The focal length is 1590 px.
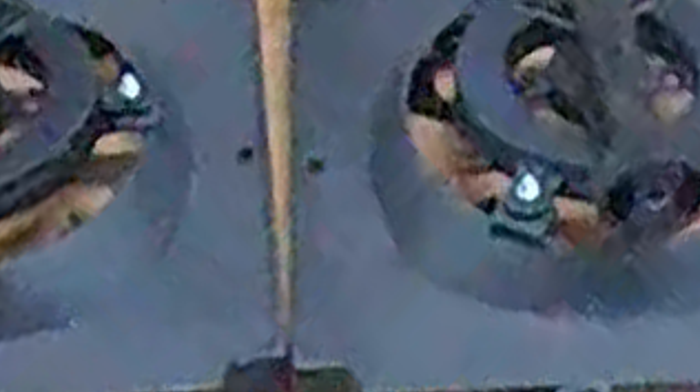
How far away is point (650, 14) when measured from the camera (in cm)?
75.0

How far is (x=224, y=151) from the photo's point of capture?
30.87 inches

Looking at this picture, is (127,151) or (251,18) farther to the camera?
(251,18)

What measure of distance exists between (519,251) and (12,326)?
22.9 centimetres

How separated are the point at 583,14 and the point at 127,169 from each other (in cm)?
22.7

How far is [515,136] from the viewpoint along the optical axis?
749 millimetres

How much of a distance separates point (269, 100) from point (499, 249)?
178 mm

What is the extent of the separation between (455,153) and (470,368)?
0.388ft

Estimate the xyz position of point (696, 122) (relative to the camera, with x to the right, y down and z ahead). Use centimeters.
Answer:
(16.0, -3.4, 72.9)

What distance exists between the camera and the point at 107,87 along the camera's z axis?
760mm

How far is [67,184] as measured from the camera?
0.74m

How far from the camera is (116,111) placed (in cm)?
75.6

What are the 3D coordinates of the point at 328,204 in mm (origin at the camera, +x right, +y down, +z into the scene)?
(-10, 4, 764)

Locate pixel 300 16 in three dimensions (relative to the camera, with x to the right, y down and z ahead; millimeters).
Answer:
(-27, -97, 862)

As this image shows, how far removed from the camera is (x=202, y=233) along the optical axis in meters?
0.76

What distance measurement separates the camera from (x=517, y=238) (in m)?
0.70

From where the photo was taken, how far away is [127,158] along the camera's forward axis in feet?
2.47

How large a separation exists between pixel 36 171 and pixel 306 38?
18.3 cm

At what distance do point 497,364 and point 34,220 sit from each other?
0.725 ft
